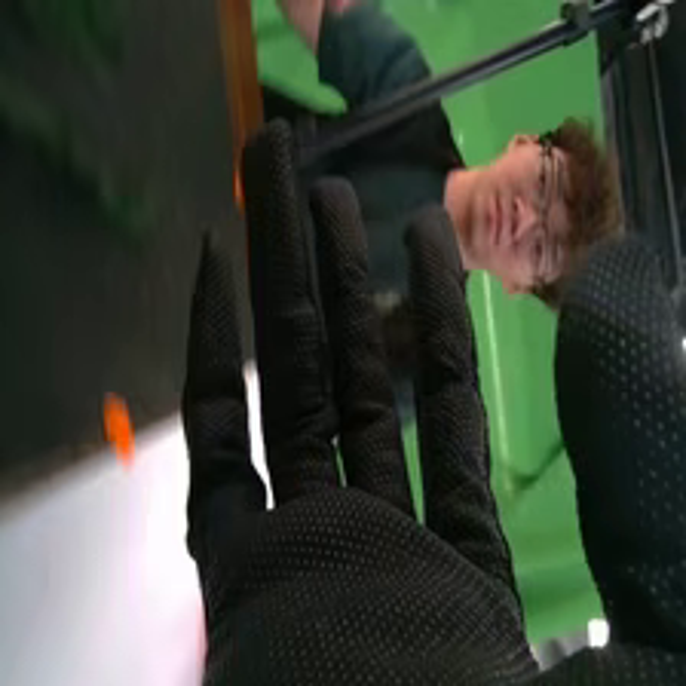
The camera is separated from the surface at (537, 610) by 1323 mm.
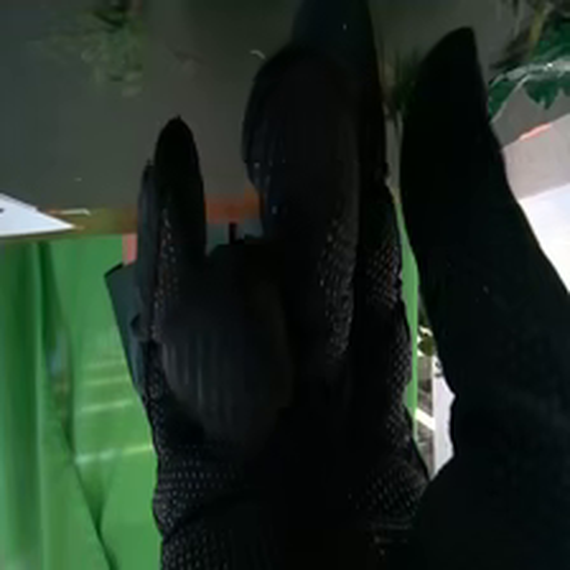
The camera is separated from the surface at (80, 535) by 1203 mm.
